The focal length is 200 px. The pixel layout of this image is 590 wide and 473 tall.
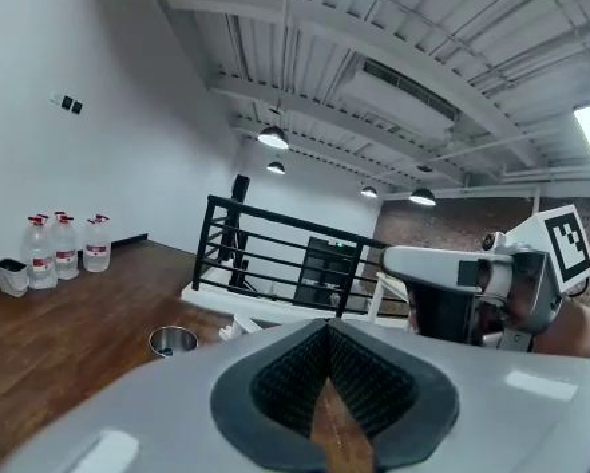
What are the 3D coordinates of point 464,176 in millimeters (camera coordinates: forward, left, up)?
(3535, -3867, 1357)

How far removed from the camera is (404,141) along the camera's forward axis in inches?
130.20

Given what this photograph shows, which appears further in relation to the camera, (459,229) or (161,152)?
(459,229)

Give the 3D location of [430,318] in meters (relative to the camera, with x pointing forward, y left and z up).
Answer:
(0.162, -0.127, -0.082)

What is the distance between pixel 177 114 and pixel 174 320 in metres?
2.754

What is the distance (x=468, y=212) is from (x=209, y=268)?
492.6 centimetres

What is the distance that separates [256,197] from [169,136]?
12.935 feet

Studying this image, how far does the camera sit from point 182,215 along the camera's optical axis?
393.3 cm

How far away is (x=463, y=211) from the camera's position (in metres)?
3.561

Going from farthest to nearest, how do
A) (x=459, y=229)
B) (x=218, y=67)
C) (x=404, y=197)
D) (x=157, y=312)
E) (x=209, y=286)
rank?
(x=404, y=197) → (x=459, y=229) → (x=218, y=67) → (x=209, y=286) → (x=157, y=312)

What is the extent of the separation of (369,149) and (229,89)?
3427mm

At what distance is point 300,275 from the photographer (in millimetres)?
7195

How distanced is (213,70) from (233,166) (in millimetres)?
3553

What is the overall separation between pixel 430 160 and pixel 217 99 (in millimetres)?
4381

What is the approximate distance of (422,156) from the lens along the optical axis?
336.6 centimetres

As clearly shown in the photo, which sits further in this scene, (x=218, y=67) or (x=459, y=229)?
(x=459, y=229)

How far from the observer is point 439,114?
181.8 centimetres

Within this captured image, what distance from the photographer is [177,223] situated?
380.7 cm

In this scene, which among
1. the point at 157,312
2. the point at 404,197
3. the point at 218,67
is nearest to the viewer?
the point at 157,312

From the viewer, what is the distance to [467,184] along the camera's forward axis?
3.513 m

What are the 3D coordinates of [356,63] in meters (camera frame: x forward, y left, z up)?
(1.921, -0.696, 2.144)

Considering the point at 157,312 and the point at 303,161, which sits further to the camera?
the point at 303,161

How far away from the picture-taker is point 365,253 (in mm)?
7683
